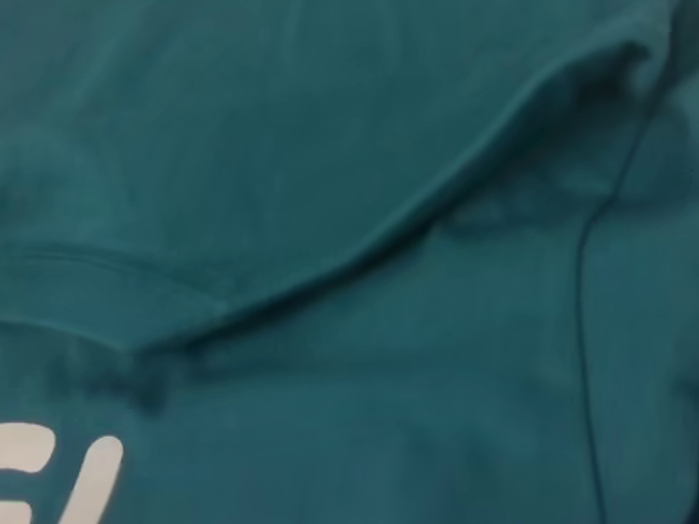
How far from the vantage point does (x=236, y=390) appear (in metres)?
0.281

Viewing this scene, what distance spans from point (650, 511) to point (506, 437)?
0.038 m

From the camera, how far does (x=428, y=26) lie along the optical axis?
32.1 cm

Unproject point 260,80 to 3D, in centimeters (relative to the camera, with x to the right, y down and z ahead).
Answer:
(-3.0, -6.1, 33.8)

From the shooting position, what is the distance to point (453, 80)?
30.5 centimetres

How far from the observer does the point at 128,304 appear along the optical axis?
311 millimetres

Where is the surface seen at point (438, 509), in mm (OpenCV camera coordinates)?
(21, 58, 242)

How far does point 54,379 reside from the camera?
1.009ft

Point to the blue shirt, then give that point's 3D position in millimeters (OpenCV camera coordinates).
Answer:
(320, 69), at (-9, -63, 330)

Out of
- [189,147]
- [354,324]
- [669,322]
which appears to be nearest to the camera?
[669,322]

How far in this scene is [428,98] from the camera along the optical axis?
0.306 m

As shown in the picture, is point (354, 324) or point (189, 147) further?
point (189, 147)

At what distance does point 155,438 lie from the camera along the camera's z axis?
28.3 centimetres

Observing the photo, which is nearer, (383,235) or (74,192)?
(383,235)

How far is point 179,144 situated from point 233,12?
5.6 cm

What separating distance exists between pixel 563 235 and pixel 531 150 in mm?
27

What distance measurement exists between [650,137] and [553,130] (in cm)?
2.6

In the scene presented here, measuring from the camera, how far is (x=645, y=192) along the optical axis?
261mm
